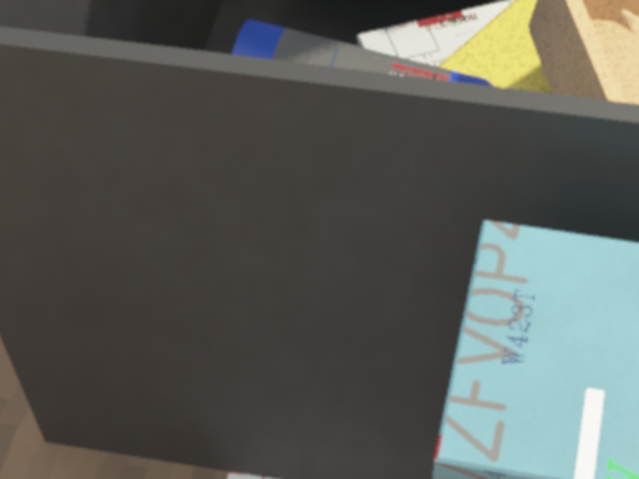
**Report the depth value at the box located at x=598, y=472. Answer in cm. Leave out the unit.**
29.3

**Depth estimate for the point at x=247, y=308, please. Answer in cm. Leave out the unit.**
43.1

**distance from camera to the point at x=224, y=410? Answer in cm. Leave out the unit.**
48.7

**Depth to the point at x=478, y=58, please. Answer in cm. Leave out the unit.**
56.4

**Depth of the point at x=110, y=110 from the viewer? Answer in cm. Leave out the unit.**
37.0

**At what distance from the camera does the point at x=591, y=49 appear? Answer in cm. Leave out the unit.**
43.5

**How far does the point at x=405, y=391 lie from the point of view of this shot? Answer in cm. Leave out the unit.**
45.1

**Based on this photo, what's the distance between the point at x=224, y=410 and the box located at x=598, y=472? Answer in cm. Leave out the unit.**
21.6

